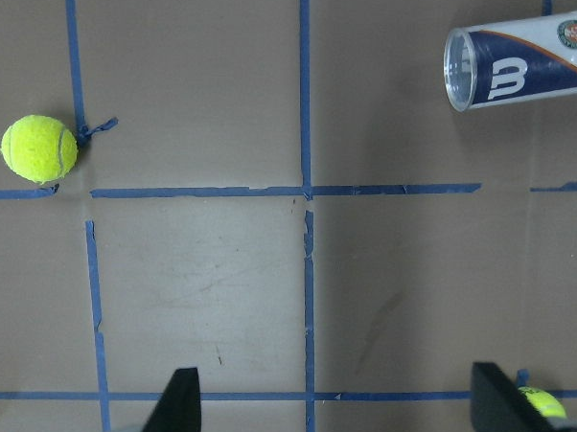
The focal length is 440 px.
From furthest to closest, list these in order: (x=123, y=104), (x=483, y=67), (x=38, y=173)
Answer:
(x=123, y=104) → (x=38, y=173) → (x=483, y=67)

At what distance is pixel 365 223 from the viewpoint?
48.0 cm

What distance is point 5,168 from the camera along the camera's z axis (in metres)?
0.489

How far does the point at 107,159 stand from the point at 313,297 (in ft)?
0.887

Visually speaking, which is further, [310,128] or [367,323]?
[367,323]

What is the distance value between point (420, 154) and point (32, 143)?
384 mm

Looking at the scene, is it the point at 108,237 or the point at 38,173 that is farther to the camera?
the point at 108,237

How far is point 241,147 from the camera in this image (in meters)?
0.474

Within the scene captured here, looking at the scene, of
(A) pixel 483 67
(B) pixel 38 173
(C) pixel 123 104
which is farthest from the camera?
(C) pixel 123 104

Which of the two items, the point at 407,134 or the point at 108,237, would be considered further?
the point at 108,237

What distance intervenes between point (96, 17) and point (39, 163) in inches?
6.39

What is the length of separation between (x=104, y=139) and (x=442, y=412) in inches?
19.20

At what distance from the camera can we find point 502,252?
478 millimetres

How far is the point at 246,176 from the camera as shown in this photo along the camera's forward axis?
47.8 cm

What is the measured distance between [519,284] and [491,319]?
0.050 m

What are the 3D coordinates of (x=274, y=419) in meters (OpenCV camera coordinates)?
(-0.016, 0.238, 0.521)

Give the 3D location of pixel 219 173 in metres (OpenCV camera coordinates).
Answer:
(-0.075, -0.045, 0.479)

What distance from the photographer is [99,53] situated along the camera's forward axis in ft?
1.527

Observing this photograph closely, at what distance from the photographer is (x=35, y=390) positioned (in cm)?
52.9

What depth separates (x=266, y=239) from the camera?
0.488 m

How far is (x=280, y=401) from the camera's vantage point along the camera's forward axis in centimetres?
51.7

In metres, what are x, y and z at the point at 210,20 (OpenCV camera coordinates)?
(-0.080, -0.200, 0.455)

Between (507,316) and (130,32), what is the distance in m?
0.508
